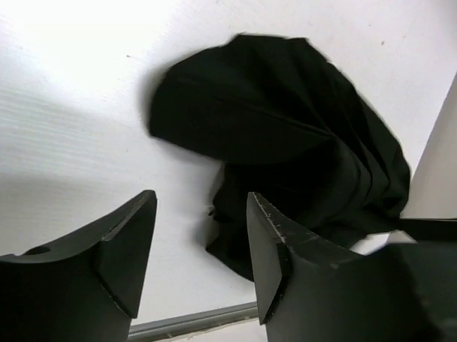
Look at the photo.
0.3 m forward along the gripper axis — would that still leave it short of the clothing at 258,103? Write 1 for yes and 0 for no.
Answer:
0
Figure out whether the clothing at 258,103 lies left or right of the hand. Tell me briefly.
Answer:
I'm going with right.
